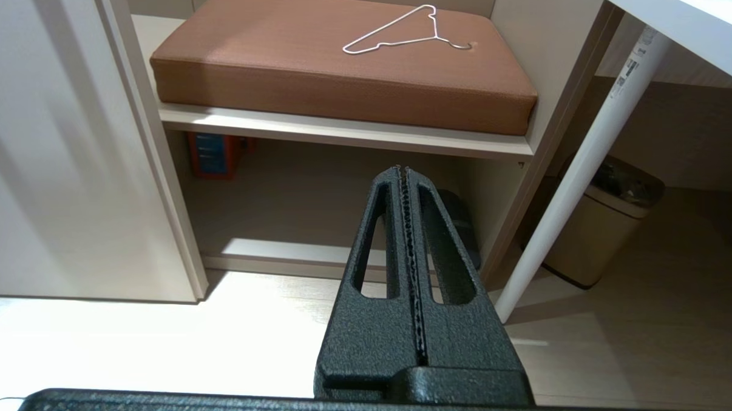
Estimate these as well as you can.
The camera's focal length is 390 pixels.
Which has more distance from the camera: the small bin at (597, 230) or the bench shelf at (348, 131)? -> In this photo, of the bench shelf at (348, 131) and the small bin at (597, 230), the more distant one is the small bin.
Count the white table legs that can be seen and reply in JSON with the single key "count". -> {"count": 1}
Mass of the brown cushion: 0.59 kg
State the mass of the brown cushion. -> 0.59 kg
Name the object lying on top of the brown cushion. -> A white clothes hanger
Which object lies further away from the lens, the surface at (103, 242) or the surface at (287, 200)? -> Of the surface at (103, 242) and the surface at (287, 200), the more remote from the camera is the surface at (287, 200).
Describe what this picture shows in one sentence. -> A black gripper points toward a built-in bench with a brown cushion and a white hanger on it, with a white table leg and a trash bin off to the right.
